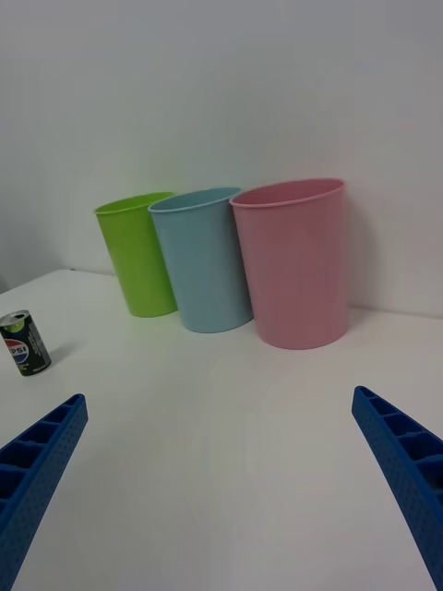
Measured point to point, the surface at [349, 218] and the surface at [114, 125] are 50cm apart.
Of the surface at [349, 218] and the surface at [324, 467], the lower depth value goes to the surface at [324, 467].
The estimated depth of the surface at [114, 125] from the camera is 72cm.
The surface at [27, 295] and the surface at [29, 512] differ in depth, and the closer of them is the surface at [29, 512].
The distance of the surface at [176, 70] from the surface at [324, 467] is about 60cm.
Measured from the camera, the surface at [176, 70] is 58cm away.
The distance between the lens and the surface at [221, 142] is 60cm.
